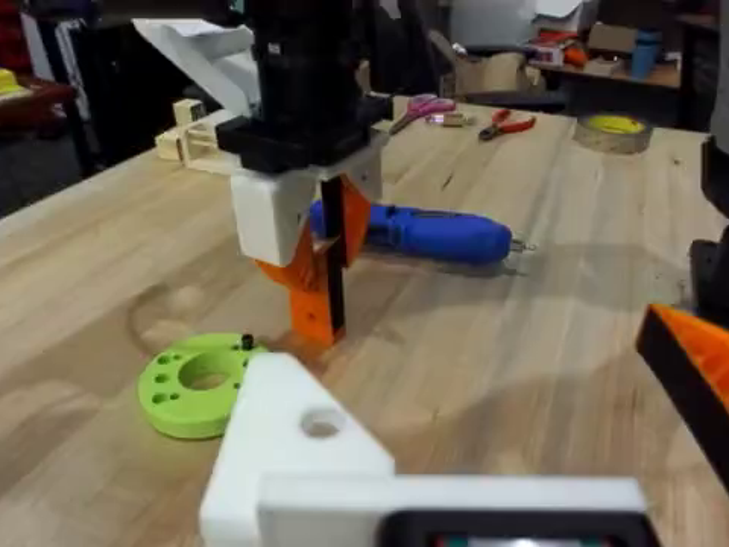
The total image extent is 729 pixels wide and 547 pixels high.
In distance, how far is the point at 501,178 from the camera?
69.9 cm

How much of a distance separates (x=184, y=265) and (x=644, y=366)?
413 mm

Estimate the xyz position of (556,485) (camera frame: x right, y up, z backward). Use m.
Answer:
(0.037, -0.040, -0.104)

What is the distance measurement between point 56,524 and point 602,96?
82.02 inches

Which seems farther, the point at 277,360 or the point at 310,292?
the point at 310,292

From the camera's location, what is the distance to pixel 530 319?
1.495ft

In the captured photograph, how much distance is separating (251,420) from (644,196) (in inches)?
25.39

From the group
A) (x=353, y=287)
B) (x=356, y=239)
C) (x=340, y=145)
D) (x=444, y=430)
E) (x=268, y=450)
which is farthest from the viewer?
(x=353, y=287)

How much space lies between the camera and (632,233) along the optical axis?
1.891ft

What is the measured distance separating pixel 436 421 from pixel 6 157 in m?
3.394

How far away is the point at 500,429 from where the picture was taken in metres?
0.361

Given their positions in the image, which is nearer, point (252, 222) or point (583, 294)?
point (252, 222)

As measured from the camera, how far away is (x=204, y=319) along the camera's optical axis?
46.5 cm

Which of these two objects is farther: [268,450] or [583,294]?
[583,294]

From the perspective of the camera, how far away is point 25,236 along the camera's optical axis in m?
0.592

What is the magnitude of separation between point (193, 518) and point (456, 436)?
6.45 inches

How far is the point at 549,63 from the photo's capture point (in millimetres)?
1862

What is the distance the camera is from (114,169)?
0.734 m

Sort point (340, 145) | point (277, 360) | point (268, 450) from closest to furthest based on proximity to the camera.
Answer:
point (268, 450) < point (277, 360) < point (340, 145)

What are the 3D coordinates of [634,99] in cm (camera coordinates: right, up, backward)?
(95.9, 61.8, -192.9)

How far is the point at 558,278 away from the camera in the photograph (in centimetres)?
50.7

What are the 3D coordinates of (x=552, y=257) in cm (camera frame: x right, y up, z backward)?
(18.6, 1.6, -53.8)

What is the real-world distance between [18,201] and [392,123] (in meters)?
2.338
